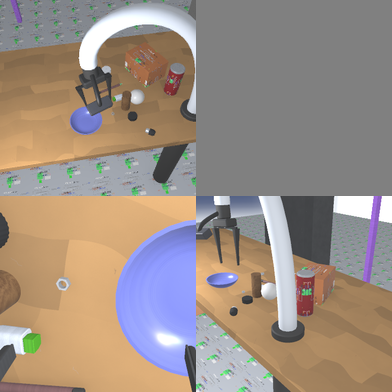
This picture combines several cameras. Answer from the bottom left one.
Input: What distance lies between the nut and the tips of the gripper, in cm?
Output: 10.8
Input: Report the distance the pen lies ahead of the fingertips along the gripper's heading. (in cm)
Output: 8.9
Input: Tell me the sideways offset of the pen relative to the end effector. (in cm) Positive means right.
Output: -8.0
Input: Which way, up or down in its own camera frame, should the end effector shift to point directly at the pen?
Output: down
